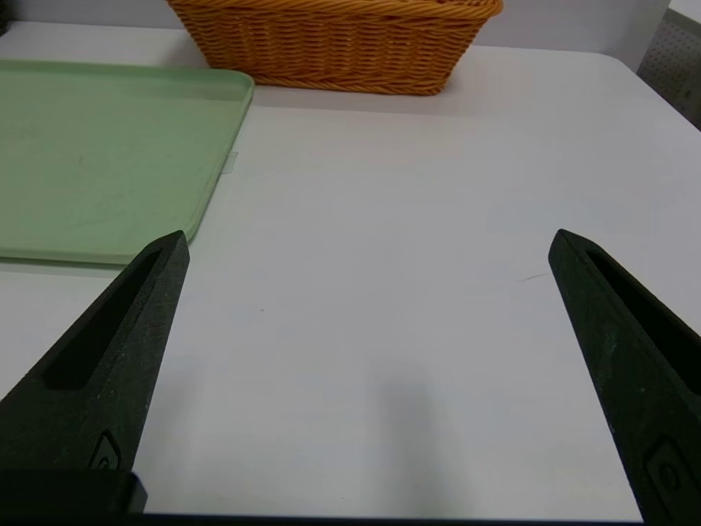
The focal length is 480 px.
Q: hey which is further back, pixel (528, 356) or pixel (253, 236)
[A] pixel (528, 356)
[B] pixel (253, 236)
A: B
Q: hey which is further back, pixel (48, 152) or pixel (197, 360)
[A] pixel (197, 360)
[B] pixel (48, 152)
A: B
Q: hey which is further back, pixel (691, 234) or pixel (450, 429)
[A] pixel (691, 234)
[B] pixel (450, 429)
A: A
